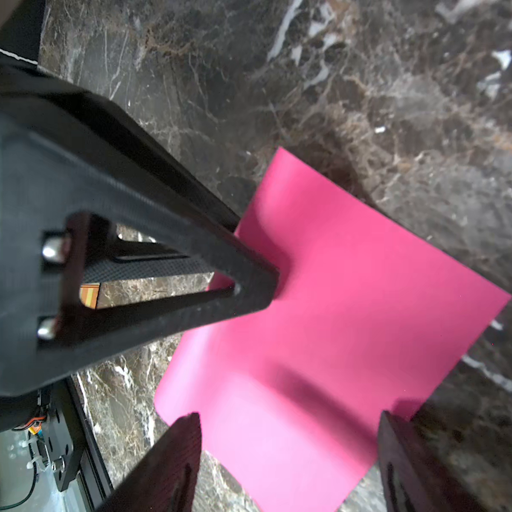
fingers -> the pink sheet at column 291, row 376: lateral, vertical, depth? Tell me briefly.
0.001 metres right, 0.004 metres up and 0.017 metres forward, gripper frame.
